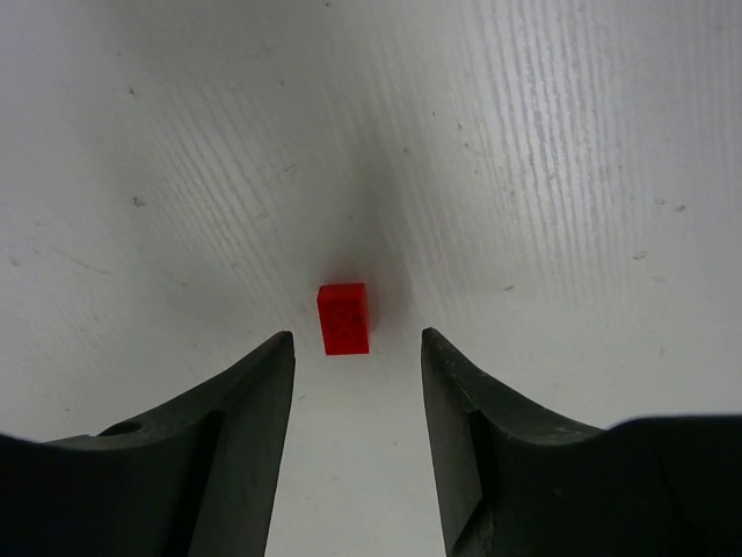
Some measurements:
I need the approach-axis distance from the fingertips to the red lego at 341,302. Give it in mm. 14 mm along the approach axis.
